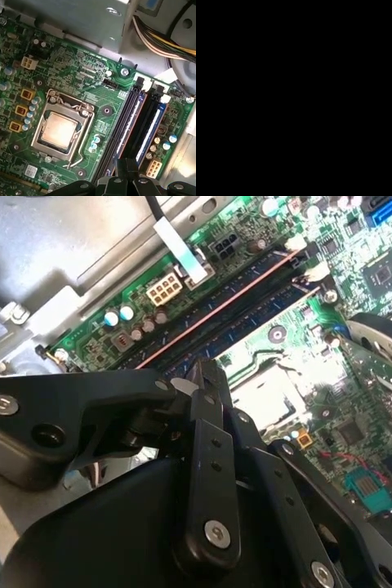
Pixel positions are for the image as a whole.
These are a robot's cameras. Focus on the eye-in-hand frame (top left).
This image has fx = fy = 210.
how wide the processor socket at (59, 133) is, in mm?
Something like 50 millimeters.
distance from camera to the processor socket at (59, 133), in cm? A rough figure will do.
The depth is 21 centimeters.
